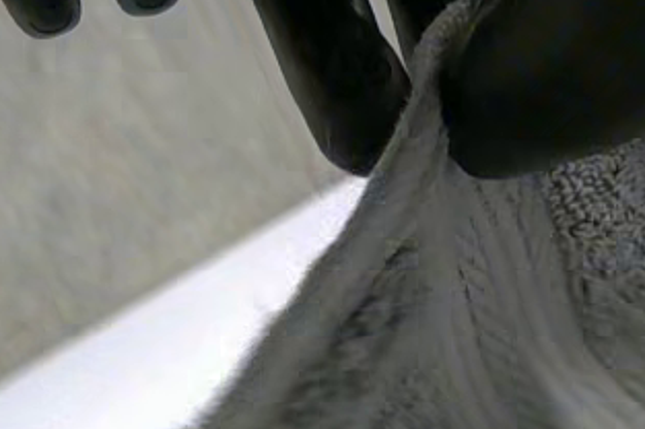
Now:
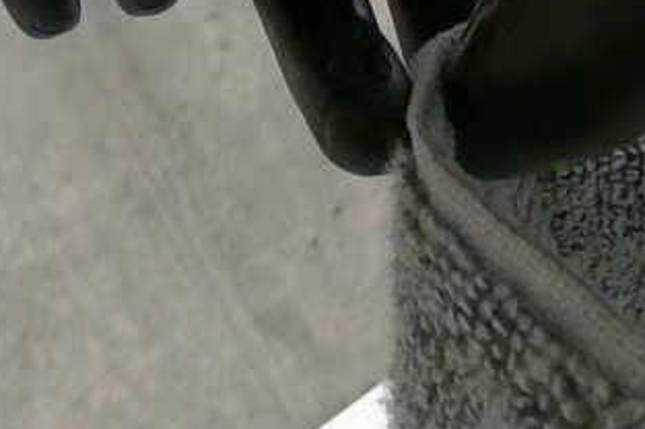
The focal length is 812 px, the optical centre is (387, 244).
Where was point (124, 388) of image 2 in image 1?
[142, 113]
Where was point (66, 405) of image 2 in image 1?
[80, 122]
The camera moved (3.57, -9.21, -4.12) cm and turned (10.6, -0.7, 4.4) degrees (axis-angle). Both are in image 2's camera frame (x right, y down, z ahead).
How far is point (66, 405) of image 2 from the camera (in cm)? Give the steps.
Same point in image 1: (80, 122)
Lens distortion: small
With the camera's turn undone = (80, 122) rotated by (-10.6, 0.7, -4.4) degrees = (91, 296)
Parallax in y = 296 - 405 = -109 px
Pixels from centre = 296 - 244 = 52 px
Depth = (focal length × move down - pixels from centre × move ahead) / parallax = (812 × (-9.21) - 52 × (-4.12)) / (-109) = (-7478.52 - (-214.24)) / (-109) = -7264.28 / (-109) = 66.6 cm
